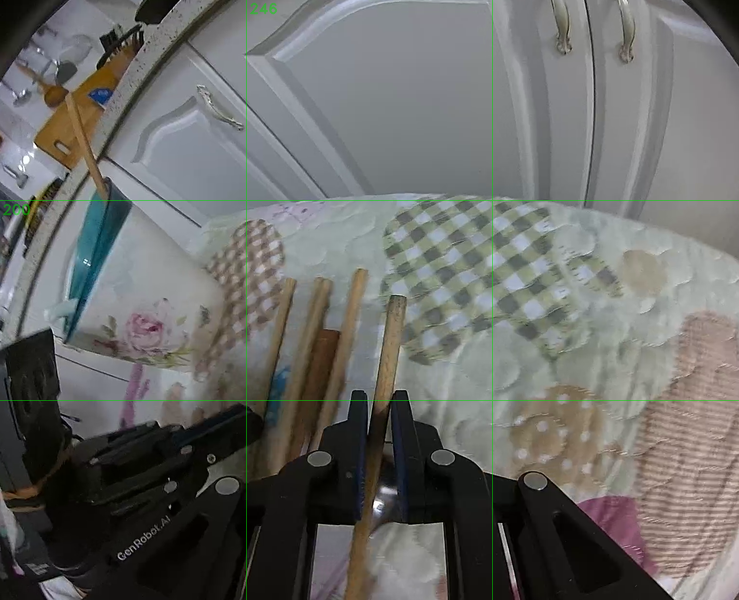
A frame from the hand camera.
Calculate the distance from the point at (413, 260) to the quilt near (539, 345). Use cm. About 7.9 cm.
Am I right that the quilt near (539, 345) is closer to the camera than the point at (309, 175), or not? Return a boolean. True
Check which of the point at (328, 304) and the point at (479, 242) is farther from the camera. The point at (328, 304).
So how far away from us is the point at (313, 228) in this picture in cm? About 21.1 cm.
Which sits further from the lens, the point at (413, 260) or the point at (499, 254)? The point at (413, 260).
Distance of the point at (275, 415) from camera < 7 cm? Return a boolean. False
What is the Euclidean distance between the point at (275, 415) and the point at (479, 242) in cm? About 14.9 cm.
